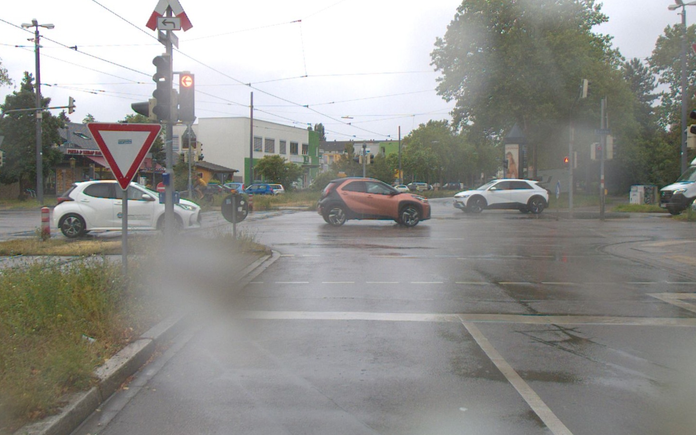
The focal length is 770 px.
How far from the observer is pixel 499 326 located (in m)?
8.45

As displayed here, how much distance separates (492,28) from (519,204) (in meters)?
24.3

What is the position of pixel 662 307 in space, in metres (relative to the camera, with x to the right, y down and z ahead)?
(4.00, 1.09, 9.94)

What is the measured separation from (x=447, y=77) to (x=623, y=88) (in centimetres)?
1289

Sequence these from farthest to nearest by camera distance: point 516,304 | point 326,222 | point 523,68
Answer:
point 523,68
point 326,222
point 516,304

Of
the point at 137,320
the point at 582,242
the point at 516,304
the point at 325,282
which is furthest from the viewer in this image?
the point at 582,242

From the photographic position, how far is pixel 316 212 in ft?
82.4

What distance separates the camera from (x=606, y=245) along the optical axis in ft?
64.0

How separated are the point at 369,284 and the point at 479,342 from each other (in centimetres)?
402

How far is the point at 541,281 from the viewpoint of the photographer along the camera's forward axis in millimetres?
12306

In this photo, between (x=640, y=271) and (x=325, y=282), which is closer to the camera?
(x=325, y=282)

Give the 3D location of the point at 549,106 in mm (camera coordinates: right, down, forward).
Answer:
(13690, -7172, 52465)

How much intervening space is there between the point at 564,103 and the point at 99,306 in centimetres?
5310

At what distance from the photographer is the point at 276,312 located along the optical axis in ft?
29.6

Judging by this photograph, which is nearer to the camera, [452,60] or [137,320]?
[137,320]

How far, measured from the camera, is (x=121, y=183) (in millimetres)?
8758

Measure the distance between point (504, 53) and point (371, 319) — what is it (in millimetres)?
47952

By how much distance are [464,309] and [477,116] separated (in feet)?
180

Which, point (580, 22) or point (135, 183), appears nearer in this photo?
point (135, 183)

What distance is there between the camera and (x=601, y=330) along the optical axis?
836 centimetres

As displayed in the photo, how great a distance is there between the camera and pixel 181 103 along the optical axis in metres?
8.81

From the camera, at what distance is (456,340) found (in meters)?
7.73

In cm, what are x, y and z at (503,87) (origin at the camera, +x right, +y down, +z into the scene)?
(1201, -958, 5975)
